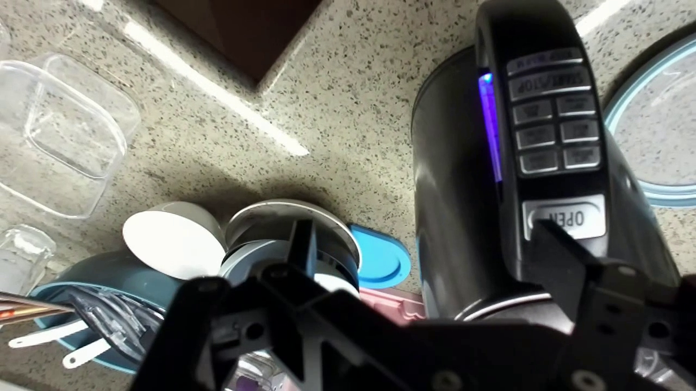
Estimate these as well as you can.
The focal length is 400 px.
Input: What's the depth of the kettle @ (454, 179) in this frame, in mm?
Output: 243 mm, roughly.
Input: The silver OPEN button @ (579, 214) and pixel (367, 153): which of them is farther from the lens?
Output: Pixel (367, 153), I'd say.
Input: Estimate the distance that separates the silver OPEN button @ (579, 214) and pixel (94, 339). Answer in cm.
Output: 70.5 cm
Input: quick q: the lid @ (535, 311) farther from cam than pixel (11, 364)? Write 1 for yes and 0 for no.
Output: 0
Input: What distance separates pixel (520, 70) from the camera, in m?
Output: 0.165 m, roughly.
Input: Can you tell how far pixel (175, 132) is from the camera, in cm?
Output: It's about 44.4 cm away.
